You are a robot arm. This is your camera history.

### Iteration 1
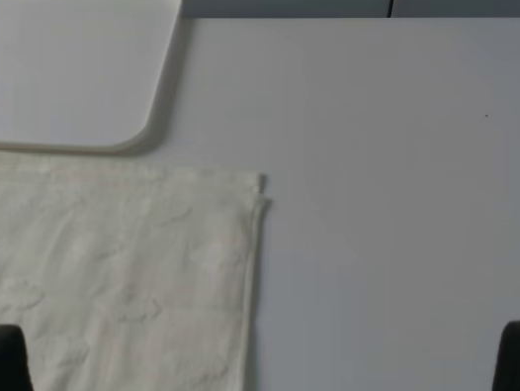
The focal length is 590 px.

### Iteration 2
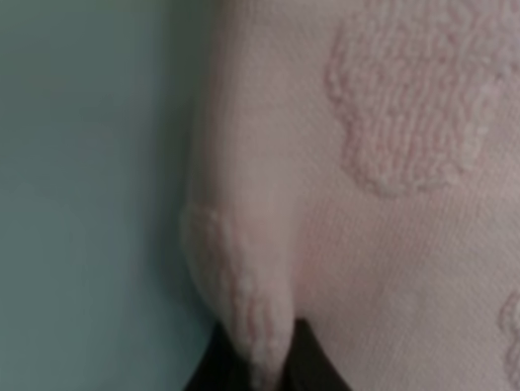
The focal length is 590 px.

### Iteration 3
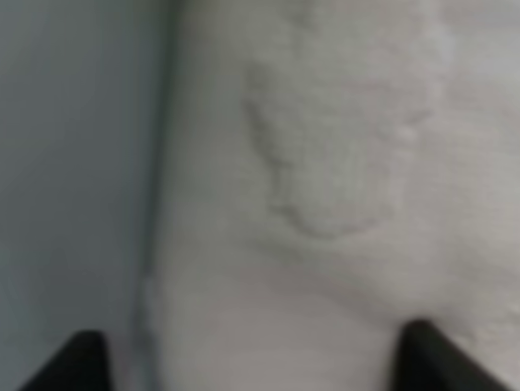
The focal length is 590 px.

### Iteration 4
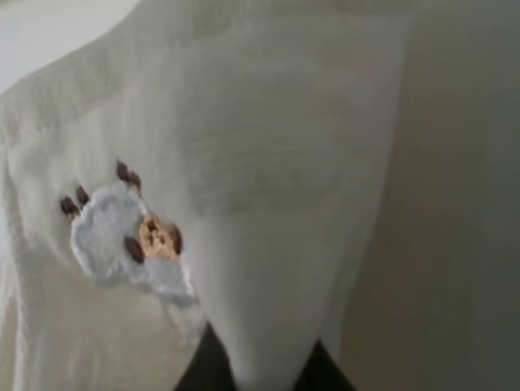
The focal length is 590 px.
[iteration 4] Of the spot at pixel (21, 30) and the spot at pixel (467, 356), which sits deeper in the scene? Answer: spot at pixel (21, 30)
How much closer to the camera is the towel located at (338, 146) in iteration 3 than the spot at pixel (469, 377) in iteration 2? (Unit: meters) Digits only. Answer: 0.020
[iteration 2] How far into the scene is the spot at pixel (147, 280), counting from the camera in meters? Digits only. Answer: 0.111
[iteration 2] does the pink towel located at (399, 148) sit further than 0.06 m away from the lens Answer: yep
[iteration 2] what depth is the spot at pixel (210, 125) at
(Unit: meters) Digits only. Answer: 0.099
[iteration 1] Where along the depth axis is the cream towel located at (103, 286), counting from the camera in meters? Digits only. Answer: 0.423
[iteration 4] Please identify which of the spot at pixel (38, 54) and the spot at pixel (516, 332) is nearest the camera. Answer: spot at pixel (516, 332)
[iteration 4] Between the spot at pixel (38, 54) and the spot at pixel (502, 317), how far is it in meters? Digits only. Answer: 0.237
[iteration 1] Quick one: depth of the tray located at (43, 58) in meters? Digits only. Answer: 0.600
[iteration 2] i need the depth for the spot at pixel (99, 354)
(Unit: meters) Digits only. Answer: 0.116
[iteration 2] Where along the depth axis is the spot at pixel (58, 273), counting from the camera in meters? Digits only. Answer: 0.108
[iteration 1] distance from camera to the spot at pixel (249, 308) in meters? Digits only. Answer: 0.414
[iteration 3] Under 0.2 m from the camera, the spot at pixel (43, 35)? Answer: yep
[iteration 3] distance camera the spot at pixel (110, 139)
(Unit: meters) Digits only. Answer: 0.102
